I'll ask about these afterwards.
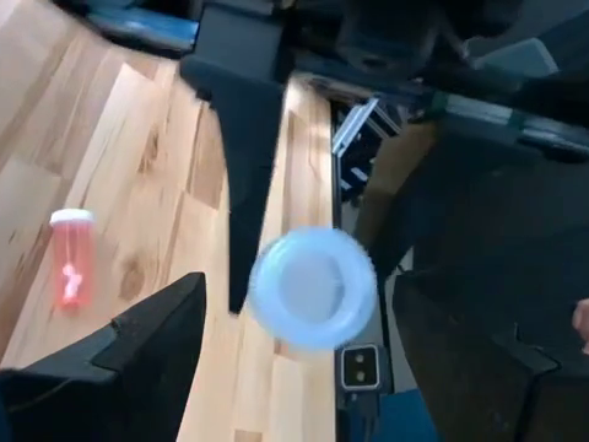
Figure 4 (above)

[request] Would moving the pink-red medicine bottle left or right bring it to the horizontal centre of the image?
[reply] Right
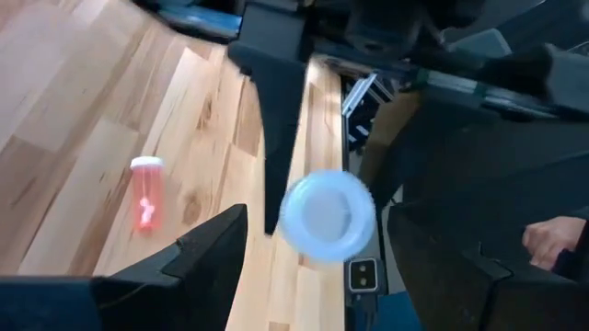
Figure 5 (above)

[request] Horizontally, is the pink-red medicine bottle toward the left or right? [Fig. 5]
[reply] Left
